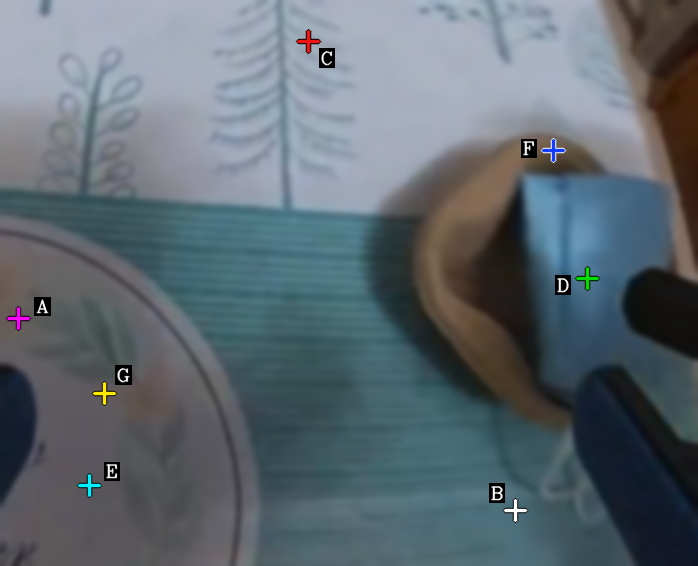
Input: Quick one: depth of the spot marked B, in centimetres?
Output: I'd say 24.9 cm.
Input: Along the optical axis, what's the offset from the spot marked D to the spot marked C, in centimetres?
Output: The spot marked C is 6.6 cm farther back.
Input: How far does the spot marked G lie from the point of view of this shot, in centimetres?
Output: It's roughly 22.3 cm from the lens.
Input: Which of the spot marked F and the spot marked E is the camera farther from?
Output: I think the spot marked F.
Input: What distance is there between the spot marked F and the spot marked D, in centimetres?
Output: ~5.7 cm
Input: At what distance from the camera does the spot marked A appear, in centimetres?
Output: Close to 22.1 cm.
